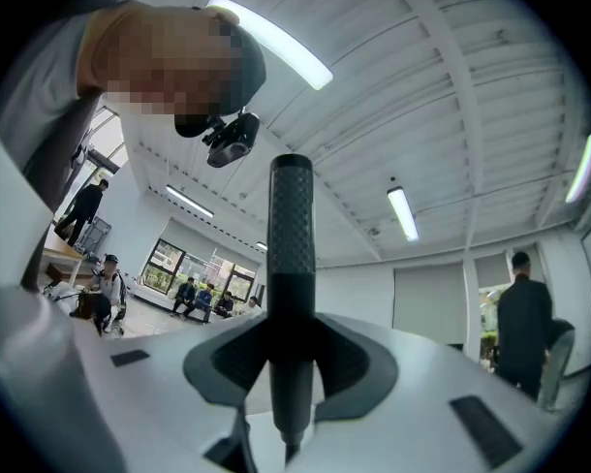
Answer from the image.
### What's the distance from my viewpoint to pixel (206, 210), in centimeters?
I'd estimate 273.7 centimeters.

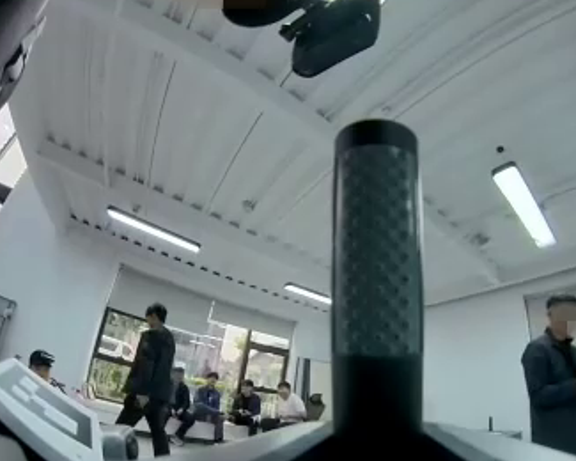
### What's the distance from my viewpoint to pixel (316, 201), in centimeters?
I'd estimate 269.2 centimeters.

